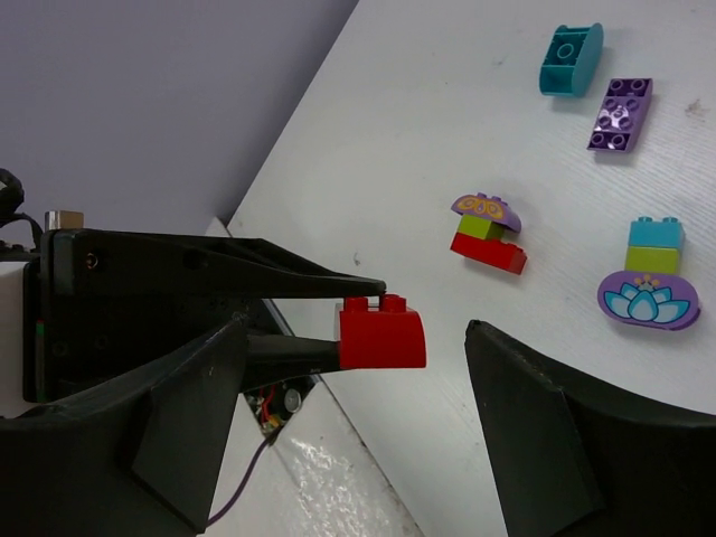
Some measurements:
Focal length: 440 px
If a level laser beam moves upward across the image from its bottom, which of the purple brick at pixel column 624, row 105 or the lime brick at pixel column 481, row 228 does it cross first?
The lime brick.
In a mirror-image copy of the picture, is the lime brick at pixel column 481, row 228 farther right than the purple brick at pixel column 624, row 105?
Yes.
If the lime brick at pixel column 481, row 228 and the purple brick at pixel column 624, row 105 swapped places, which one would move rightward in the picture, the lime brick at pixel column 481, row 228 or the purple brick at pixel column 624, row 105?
The lime brick.
